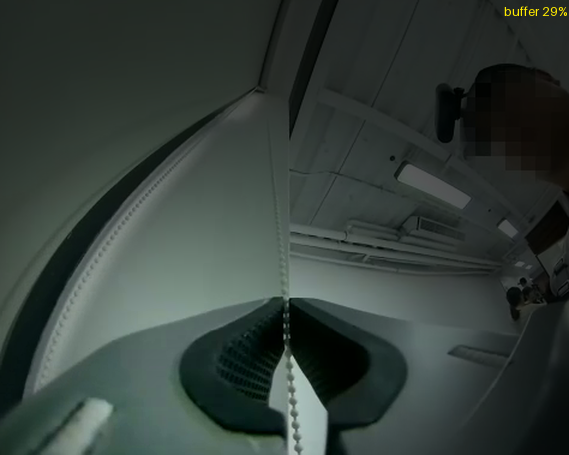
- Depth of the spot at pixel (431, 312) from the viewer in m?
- 1.99 metres
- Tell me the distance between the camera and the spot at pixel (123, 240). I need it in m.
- 0.16 metres
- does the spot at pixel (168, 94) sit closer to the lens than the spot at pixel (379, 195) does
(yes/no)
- Yes
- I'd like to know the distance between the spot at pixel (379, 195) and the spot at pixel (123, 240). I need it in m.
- 2.09 metres
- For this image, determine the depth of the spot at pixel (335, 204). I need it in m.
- 1.94 metres
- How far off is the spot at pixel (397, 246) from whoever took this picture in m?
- 1.98 metres
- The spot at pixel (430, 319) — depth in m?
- 1.92 metres
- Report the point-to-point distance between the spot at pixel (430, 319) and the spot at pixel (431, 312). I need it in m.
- 0.13 metres
